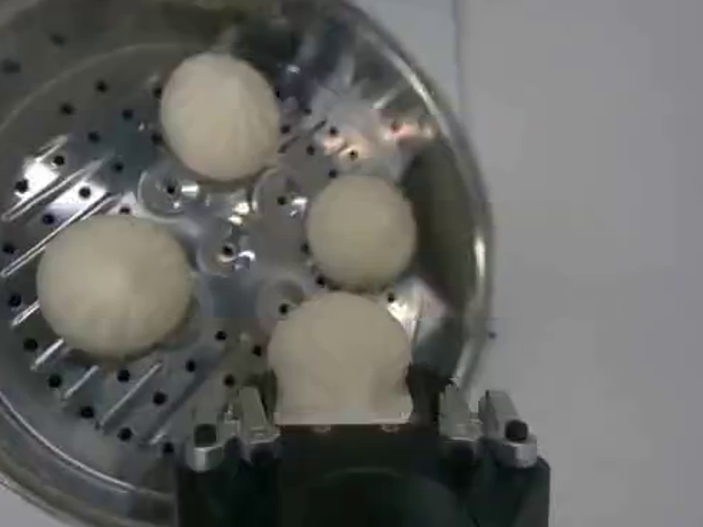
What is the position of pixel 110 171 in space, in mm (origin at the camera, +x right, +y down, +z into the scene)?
(-143, -55, 274)

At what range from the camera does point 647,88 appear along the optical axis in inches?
21.04

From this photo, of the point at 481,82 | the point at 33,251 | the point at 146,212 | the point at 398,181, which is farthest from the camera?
the point at 481,82

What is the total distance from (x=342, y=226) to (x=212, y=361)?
0.11 meters

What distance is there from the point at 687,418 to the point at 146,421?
1.616 ft

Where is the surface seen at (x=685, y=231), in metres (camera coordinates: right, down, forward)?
(0.349, -0.034, 0.514)

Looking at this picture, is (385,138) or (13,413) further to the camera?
(385,138)

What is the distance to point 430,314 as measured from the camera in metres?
0.30

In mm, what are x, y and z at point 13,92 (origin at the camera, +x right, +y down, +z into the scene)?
(-182, -92, 245)

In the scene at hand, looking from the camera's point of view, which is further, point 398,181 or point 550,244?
point 550,244

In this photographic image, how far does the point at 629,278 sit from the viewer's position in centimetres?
48.0

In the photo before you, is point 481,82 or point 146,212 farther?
point 481,82

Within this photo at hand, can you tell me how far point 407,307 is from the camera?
310mm

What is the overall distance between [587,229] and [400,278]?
0.818 feet

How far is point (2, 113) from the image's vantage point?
0.24 meters

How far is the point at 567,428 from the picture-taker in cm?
43.4

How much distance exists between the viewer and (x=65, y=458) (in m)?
0.23

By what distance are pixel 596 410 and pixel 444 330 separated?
252 mm

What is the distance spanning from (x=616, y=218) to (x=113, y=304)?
46.5 centimetres

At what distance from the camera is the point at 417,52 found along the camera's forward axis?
0.59m

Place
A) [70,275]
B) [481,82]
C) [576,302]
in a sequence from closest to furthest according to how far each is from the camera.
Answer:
[70,275] → [576,302] → [481,82]

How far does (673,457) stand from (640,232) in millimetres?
218

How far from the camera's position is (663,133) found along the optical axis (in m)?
0.53
